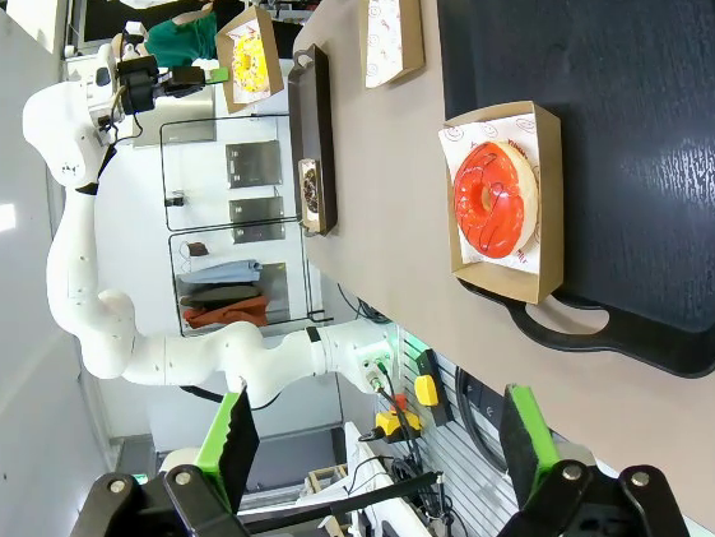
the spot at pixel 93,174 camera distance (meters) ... 0.635
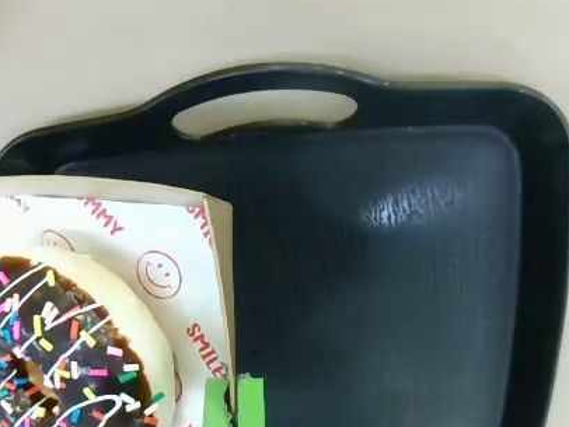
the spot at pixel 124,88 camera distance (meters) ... 0.243
